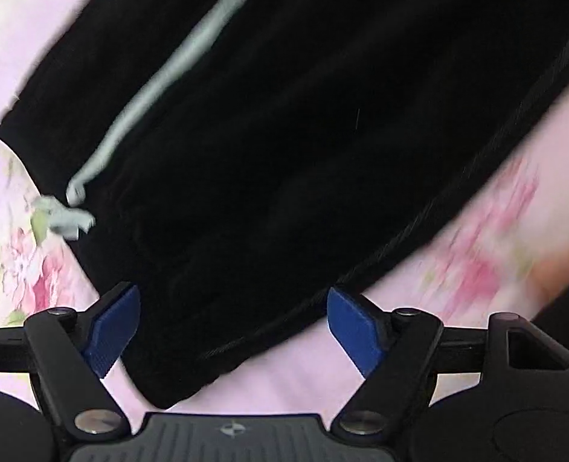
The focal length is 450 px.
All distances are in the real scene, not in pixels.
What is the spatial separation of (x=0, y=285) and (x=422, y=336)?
375 millimetres

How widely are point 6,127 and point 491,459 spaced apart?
0.482 meters

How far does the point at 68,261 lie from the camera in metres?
0.311

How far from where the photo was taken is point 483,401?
0.068 meters

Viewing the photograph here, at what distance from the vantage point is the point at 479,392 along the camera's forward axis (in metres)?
0.070

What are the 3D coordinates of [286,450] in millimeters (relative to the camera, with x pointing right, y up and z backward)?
(1, -32, -60)

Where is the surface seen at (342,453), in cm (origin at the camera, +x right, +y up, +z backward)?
(0.9, -3.2, -6.0)

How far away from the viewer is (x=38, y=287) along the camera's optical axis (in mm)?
318

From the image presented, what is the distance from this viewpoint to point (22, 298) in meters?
0.324

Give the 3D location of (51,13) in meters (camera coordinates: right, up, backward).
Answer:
(-0.270, 0.253, -0.431)

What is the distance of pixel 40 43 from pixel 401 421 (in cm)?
51.8

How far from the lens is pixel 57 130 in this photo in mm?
353

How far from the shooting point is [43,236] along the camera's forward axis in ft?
1.088

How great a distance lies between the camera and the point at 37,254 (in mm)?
329

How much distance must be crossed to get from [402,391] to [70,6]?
50.7cm

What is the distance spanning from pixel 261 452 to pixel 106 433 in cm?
2.4

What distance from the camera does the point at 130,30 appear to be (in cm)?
33.4
